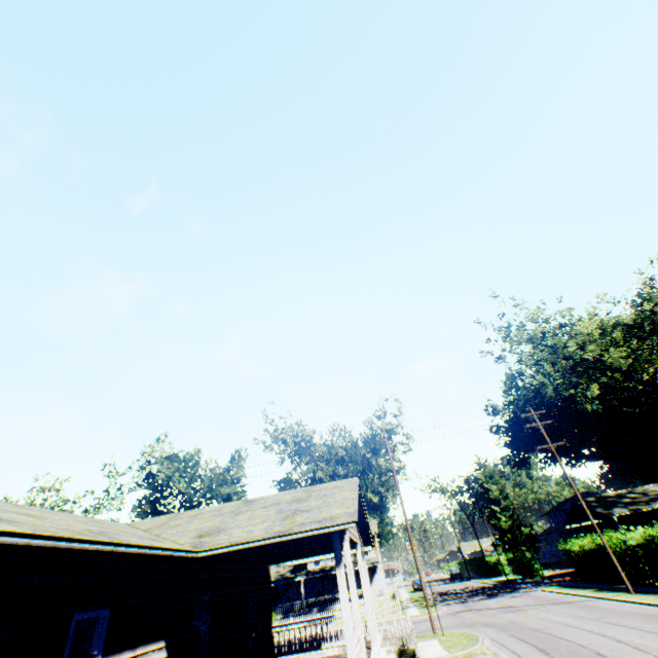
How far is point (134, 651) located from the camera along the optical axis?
7621mm

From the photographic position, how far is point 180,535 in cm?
1078

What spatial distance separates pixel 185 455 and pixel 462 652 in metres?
78.8

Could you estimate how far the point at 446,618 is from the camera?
23.7 m

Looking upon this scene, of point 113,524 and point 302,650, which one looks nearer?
point 113,524

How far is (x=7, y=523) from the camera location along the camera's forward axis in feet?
16.5

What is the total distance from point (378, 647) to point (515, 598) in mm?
21864

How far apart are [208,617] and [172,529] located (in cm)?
297

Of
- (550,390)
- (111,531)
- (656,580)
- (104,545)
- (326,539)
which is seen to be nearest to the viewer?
(104,545)

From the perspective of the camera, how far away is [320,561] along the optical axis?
46.9 m

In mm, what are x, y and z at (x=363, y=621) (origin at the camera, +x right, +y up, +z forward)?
(3060, -25991, 29234)

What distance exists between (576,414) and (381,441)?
157ft

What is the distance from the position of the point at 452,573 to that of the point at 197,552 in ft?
247

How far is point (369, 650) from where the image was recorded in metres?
12.8

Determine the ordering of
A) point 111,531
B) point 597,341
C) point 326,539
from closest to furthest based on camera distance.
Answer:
point 111,531 < point 326,539 < point 597,341

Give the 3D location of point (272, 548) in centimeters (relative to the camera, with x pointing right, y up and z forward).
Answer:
(-192, -751, 1125)

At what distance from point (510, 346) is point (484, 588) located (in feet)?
94.4

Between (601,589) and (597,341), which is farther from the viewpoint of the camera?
(597,341)

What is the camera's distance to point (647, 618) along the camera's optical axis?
1434 cm

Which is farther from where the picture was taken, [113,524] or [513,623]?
[513,623]

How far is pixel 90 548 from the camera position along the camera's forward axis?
18.6 feet

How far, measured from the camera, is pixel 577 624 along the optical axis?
15547 mm

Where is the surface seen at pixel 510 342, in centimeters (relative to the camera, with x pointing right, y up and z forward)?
(2237, -171, 4056)
